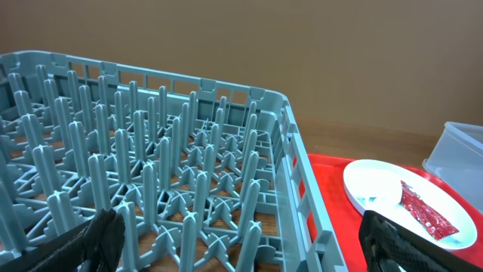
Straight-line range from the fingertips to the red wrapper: 37.8 cm.
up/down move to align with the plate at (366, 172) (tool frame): 17.5 cm down.
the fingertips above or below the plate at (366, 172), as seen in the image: Below.
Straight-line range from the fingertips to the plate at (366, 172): 40.5 cm.
